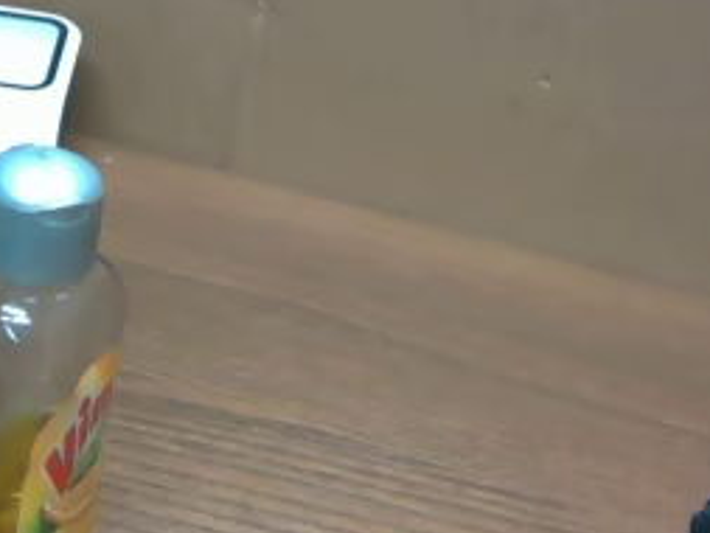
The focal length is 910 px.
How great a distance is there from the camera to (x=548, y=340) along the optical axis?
53.7 cm

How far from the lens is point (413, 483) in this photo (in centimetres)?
40.1

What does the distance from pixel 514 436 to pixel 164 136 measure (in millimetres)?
342

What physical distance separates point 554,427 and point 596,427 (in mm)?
24

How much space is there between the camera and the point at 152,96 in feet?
2.10

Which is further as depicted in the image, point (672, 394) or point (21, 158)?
point (672, 394)

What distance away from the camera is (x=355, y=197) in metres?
0.65

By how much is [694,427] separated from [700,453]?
0.072 ft

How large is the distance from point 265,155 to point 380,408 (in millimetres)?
260

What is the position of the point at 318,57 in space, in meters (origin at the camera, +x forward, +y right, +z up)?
(0.608, -0.026, 0.141)

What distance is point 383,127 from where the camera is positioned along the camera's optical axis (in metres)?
0.62

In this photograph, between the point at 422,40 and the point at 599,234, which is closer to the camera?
the point at 422,40

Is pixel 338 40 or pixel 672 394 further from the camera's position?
pixel 338 40

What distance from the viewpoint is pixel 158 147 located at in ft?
2.15

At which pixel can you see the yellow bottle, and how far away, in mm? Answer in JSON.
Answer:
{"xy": [29, 447], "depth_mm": 224}

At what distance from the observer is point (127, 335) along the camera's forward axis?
44.6 cm

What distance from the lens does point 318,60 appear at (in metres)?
0.61

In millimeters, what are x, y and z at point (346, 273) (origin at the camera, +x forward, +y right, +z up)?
(554, -7, -4)
